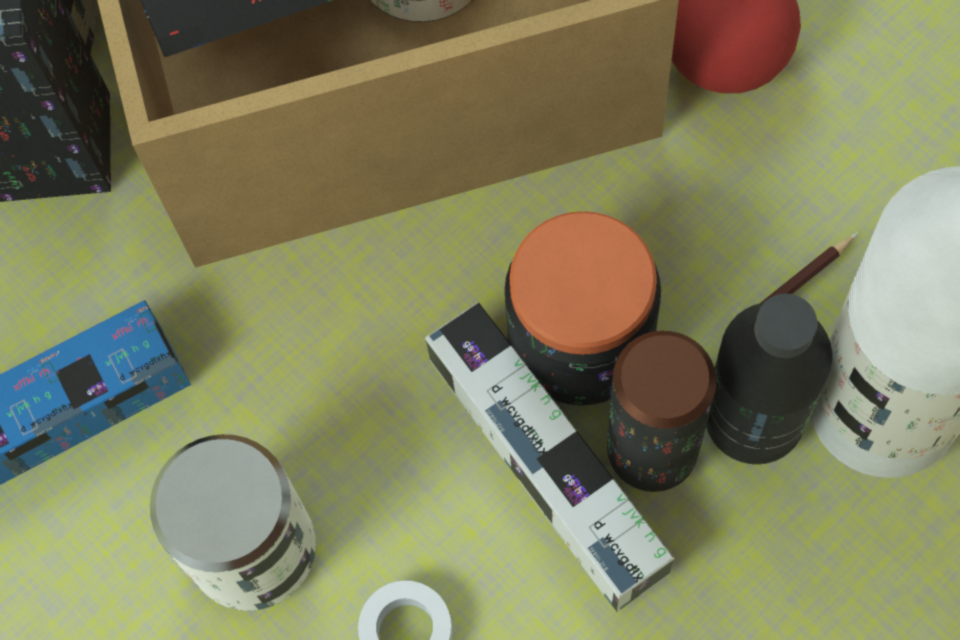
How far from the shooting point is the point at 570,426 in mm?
1000

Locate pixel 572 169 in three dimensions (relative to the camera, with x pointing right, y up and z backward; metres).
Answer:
(0.057, 0.093, -1.103)

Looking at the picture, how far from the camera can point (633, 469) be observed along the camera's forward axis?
3.257 ft

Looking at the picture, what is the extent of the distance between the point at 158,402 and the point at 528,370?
0.740 feet

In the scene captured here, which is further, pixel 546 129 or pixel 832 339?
pixel 546 129

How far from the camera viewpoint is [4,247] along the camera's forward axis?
110.1cm

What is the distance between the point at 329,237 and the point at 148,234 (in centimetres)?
11.3

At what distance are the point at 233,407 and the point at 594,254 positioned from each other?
0.793 feet

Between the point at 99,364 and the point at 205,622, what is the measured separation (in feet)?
0.526

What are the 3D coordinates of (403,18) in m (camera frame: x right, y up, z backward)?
(-0.049, 0.192, -1.135)

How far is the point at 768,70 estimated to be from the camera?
106.9 centimetres

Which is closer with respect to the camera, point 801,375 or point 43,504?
point 801,375

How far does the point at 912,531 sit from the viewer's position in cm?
101.5

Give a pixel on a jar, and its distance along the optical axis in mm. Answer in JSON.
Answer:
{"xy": [580, 302], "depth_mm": 965}

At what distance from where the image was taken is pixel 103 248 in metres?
1.098

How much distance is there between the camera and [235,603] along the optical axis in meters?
0.992

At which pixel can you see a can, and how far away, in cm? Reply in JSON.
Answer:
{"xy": [233, 522], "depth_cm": 92.0}

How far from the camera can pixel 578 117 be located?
105.0 centimetres

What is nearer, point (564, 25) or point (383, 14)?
point (564, 25)
